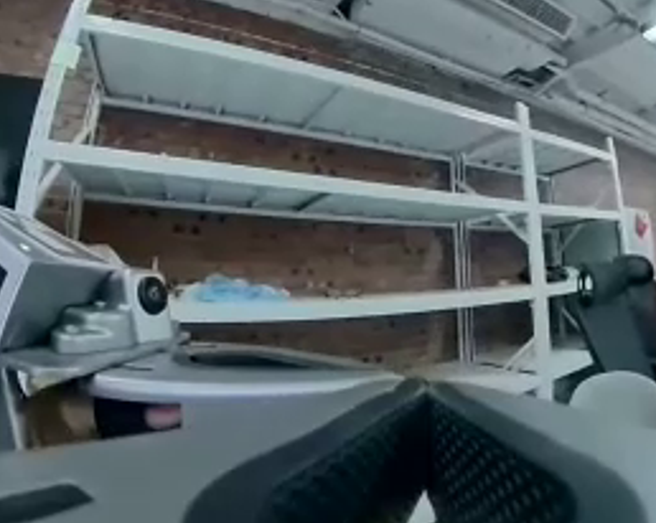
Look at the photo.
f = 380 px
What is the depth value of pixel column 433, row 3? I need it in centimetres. 160.2 centimetres
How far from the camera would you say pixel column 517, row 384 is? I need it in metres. 1.526 metres
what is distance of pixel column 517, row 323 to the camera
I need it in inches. 90.3 inches
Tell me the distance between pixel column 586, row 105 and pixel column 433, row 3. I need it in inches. 71.6 inches
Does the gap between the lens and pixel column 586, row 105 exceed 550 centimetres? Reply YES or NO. NO
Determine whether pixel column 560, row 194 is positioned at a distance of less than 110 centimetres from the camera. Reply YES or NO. NO
